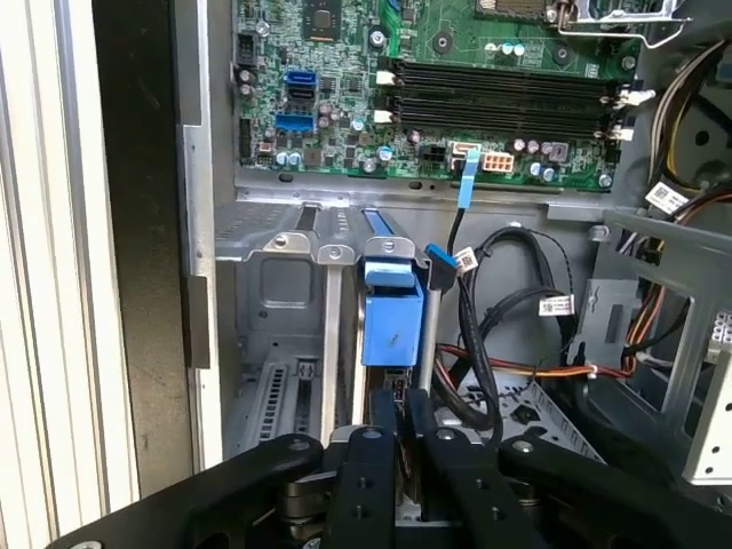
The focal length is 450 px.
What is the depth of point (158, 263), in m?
0.14
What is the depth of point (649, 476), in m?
0.23
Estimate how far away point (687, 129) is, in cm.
31.0
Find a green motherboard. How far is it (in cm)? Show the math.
Pixel: (372, 88)
Edge pixels: (236, 75), (614, 98)
Size in pixels = √((614 − 236)² + (98 − 75)²) = 379 px
True size ≈ 23.3 cm
Depth = focal length × true size / size in pixels = 450 × 23.3 / 379 = 27.7 cm
